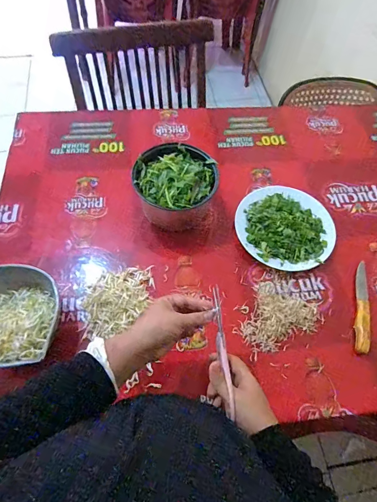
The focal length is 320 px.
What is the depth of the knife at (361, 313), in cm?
64.1
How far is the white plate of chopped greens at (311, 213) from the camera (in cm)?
70.8
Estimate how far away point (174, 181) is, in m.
0.646
